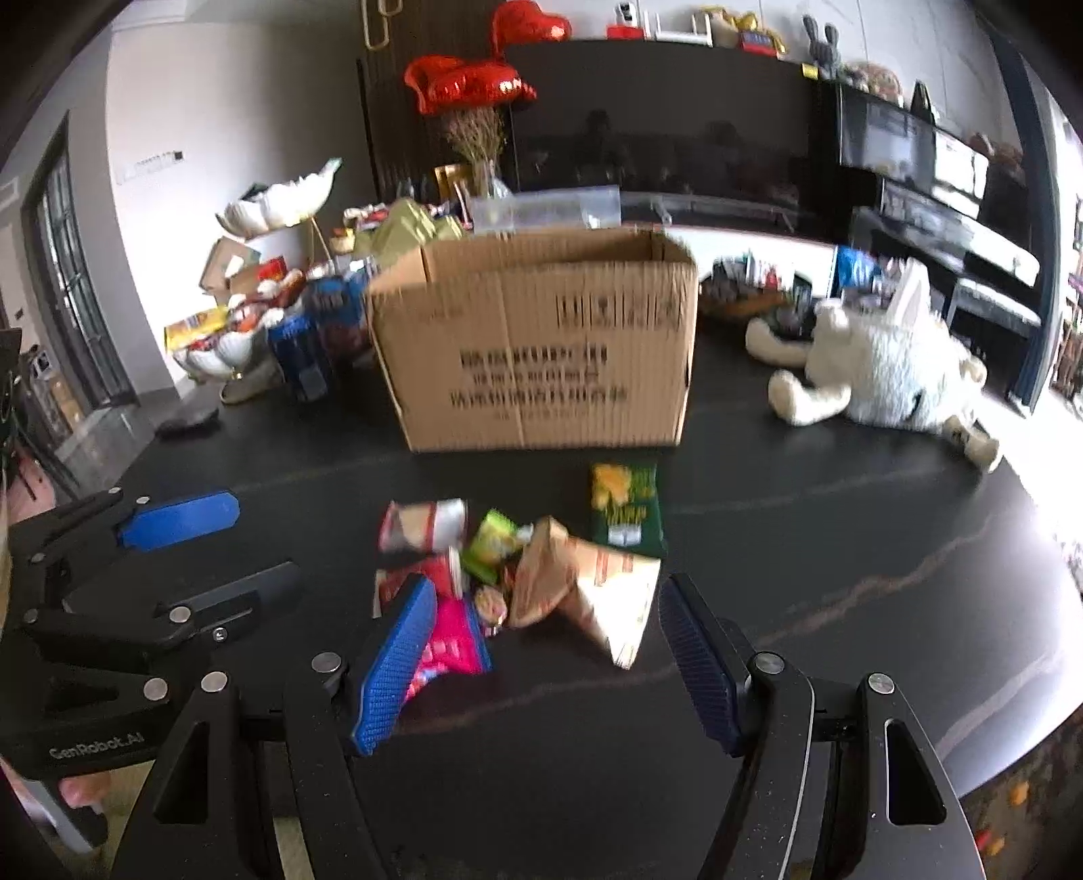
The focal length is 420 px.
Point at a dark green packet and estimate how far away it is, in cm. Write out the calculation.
Location: (622, 493)
Edge pixels: (592, 511), (659, 511)
Size in pixels = 659 - 592 = 67 px
Actual size ≈ 4.6 cm
Depth = focal length * actual size / size in pixels = 420 * 4.6 / 67 = 28.8 cm
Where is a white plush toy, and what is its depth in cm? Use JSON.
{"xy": [893, 367], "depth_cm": 29.0}
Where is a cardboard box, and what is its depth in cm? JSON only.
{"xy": [535, 340], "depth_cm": 27.7}
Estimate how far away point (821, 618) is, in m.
0.209
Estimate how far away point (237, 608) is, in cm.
9.2
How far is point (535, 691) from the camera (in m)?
0.202
